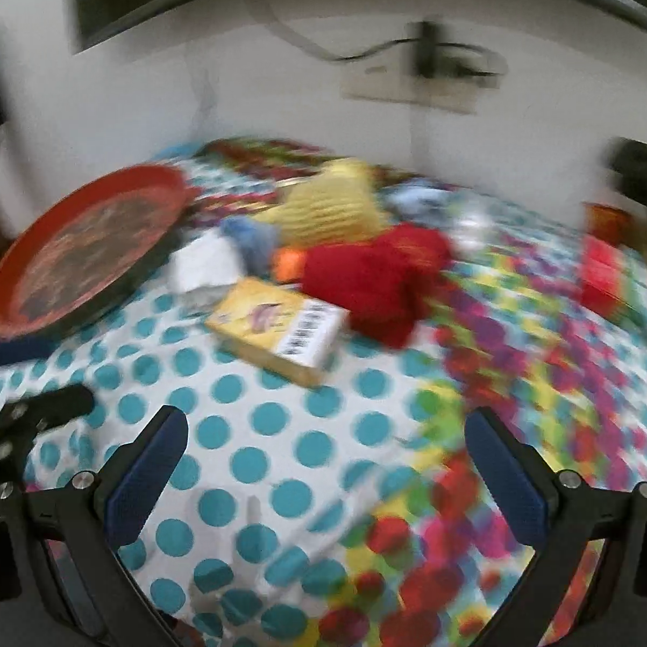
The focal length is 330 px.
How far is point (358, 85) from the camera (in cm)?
36.7
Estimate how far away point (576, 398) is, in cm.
19.5
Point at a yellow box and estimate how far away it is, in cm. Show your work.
Pixel: (282, 327)
Edges: (257, 366), (290, 290)
Size in pixels = √((290 − 257)² + (366 − 290)²) = 83 px
True size ≈ 6.0 cm
Depth = focal length × true size / size in pixels = 330 × 6.0 / 83 = 23.9 cm
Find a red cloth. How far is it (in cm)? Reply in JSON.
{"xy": [376, 276], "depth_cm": 22.0}
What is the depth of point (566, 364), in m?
0.21
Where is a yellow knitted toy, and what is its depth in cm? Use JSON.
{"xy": [328, 205], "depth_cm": 25.9}
